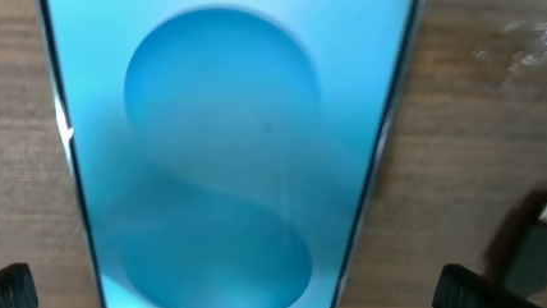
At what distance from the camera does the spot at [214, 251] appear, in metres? 0.108
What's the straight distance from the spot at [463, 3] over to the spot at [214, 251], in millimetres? 81
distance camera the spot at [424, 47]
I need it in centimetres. 9.0
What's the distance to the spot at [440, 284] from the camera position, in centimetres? 9.9
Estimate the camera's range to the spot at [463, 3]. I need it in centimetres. 8.5
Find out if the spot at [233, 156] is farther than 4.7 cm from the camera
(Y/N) Y
